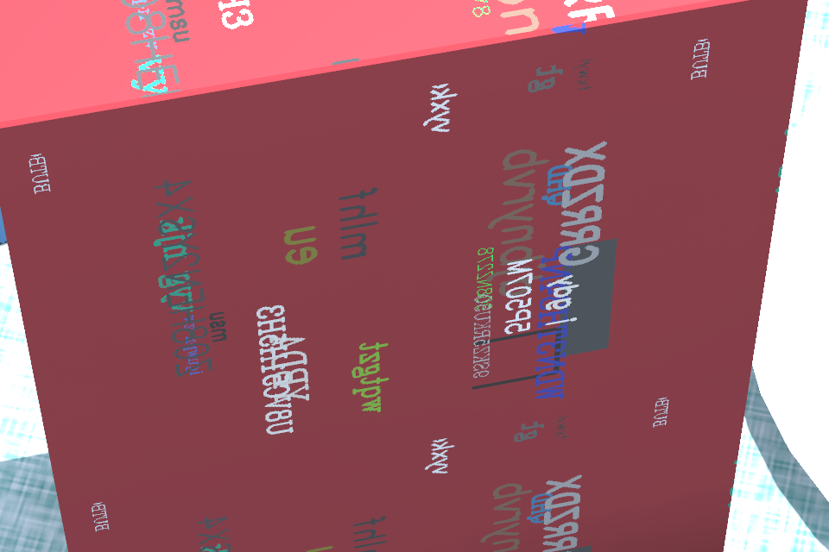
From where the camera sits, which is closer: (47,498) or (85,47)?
(85,47)

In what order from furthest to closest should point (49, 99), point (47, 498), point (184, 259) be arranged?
1. point (47, 498)
2. point (184, 259)
3. point (49, 99)

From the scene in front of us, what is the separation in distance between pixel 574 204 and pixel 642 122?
0.087 ft

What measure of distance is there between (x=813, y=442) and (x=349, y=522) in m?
0.123

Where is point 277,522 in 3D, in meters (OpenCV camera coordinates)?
(-0.030, 0.054, 0.690)

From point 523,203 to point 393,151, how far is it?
35mm

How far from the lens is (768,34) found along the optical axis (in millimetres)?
582

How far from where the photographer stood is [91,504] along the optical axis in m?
0.667

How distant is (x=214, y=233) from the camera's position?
596mm

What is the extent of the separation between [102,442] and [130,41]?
113 mm

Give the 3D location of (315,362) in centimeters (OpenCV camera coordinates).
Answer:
(-2.0, 1.8, 64.1)

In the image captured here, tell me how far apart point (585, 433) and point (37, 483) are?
150 mm

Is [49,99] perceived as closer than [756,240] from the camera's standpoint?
Yes

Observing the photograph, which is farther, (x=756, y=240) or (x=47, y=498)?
(x=47, y=498)

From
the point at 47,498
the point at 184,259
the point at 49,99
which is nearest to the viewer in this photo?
the point at 49,99

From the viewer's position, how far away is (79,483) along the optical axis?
659mm

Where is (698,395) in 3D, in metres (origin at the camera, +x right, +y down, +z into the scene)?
(0.062, 0.026, 0.684)

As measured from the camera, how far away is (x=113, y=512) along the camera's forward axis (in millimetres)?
672

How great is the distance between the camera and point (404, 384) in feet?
2.148

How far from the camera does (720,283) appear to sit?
64.9 centimetres

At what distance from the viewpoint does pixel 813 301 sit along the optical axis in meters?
0.776

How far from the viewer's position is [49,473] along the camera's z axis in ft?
2.503

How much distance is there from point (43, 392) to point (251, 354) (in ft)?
0.140
